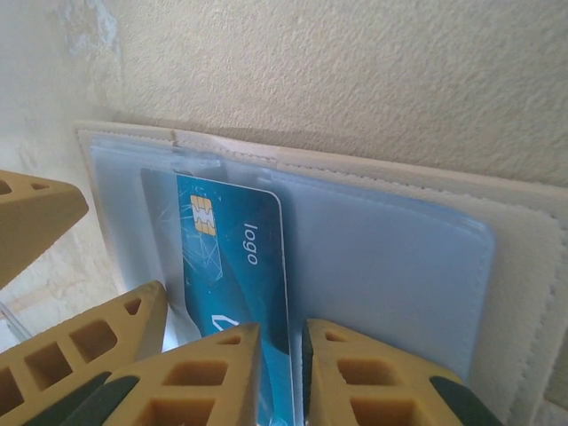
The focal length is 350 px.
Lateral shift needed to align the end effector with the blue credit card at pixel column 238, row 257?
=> 1.3cm left
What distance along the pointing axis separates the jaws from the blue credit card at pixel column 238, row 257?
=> 1.0cm
